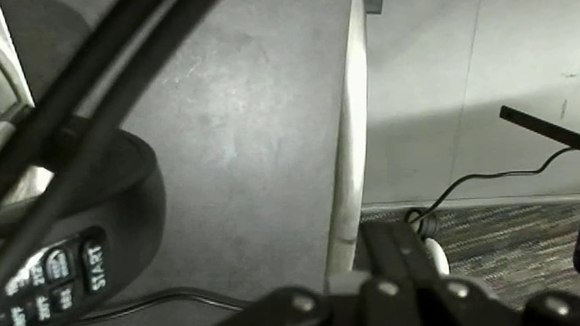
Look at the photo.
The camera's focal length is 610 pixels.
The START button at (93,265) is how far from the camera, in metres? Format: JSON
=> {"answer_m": 0.193}
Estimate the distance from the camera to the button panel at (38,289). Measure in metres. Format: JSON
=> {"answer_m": 0.180}
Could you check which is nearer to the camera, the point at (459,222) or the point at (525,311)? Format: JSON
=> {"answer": "point at (525,311)"}
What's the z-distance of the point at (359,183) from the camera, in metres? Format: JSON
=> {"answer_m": 0.525}
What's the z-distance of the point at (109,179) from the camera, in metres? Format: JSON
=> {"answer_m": 0.219}
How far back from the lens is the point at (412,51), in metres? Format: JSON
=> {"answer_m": 1.404}
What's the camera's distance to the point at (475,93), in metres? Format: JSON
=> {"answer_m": 1.483}
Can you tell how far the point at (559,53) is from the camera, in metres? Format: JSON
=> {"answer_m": 1.503}
